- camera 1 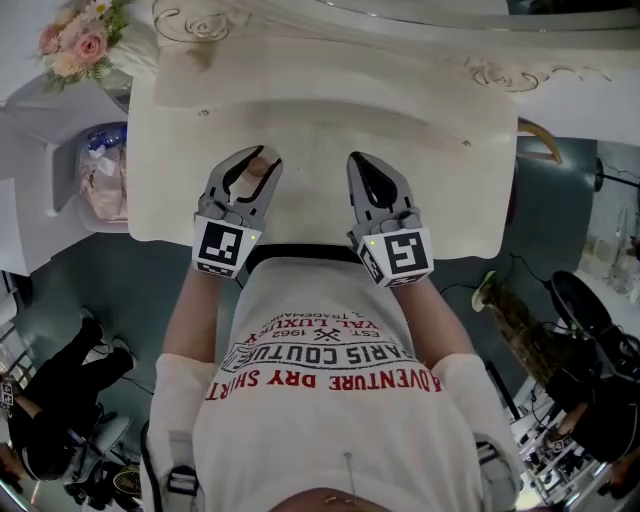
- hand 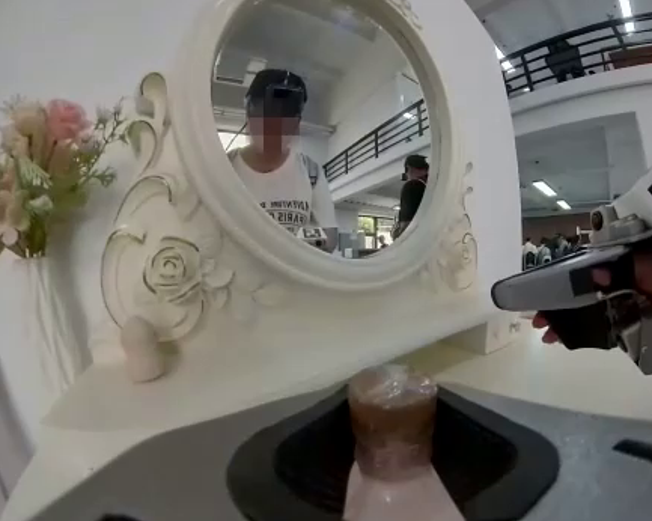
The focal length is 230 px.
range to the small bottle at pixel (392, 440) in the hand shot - 0.071 meters.
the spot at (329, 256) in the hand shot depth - 0.316 meters.
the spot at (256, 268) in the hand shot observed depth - 0.285 meters.
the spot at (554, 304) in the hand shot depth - 0.107 meters.
